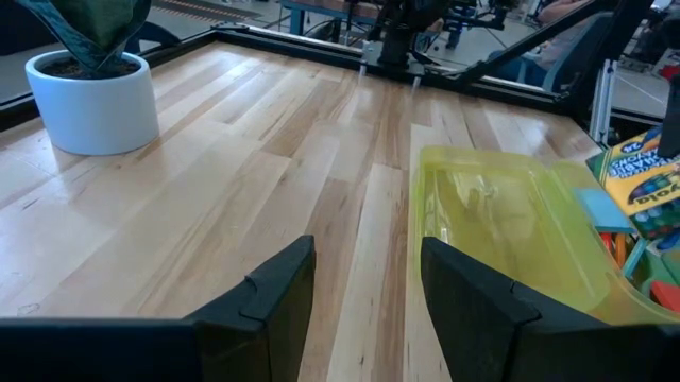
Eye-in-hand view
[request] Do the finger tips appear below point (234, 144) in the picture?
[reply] Yes
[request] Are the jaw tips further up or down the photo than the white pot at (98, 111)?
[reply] Down
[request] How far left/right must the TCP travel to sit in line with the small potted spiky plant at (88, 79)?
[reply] Left: 0.237 metres
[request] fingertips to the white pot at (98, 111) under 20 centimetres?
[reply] No
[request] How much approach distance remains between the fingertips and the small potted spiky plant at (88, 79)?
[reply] 0.223 metres
